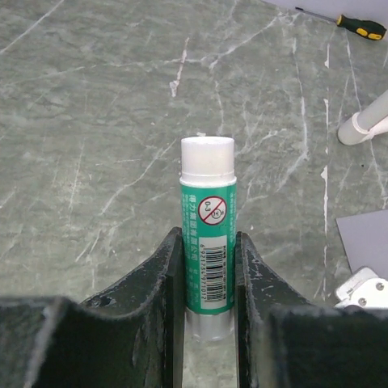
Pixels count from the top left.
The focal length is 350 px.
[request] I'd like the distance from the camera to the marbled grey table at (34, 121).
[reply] Estimated at 42.8 cm.
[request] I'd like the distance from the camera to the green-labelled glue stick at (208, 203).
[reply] Estimated at 11.7 cm.
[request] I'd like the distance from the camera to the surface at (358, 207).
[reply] Estimated at 46.2 cm.
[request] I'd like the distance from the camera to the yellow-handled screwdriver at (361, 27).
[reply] Estimated at 55.7 cm.
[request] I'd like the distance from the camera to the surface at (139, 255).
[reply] Estimated at 39.6 cm.
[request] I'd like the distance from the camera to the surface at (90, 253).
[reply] Estimated at 38.9 cm.
